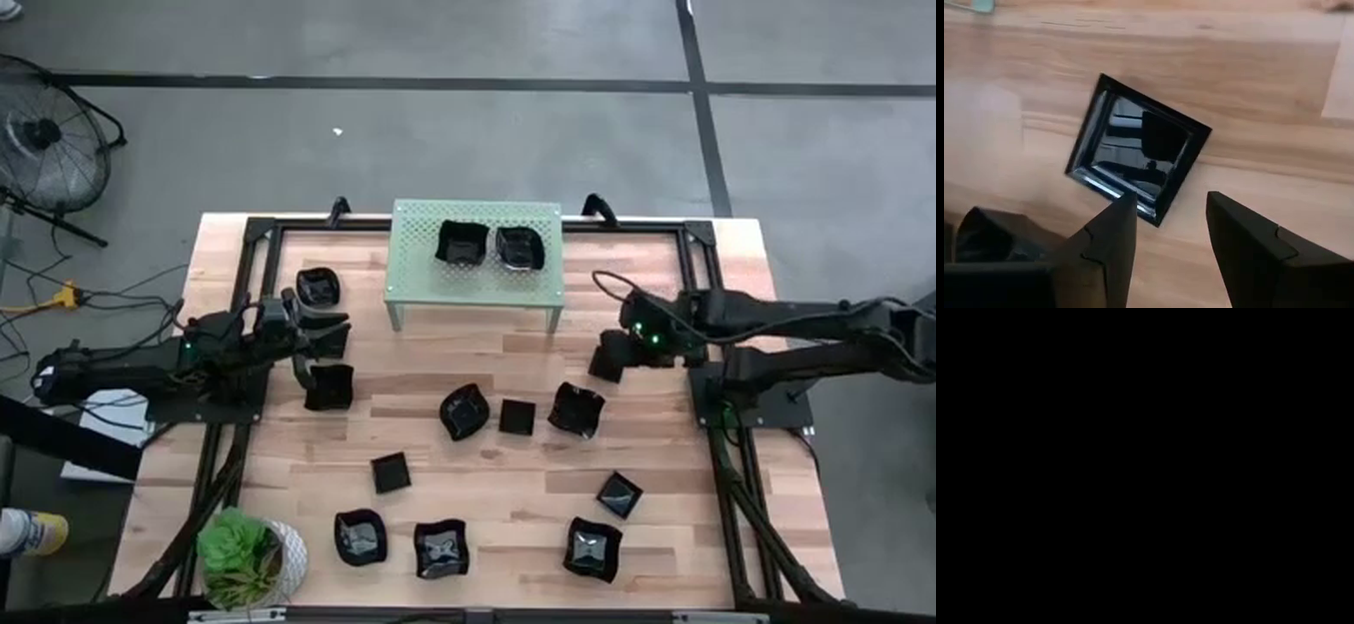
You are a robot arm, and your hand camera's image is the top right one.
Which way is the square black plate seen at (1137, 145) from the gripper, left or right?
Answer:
left
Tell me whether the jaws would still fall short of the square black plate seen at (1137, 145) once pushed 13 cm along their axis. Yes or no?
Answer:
no
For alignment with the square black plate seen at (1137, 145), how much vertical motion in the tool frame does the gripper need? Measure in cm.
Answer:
up: 0.5 cm
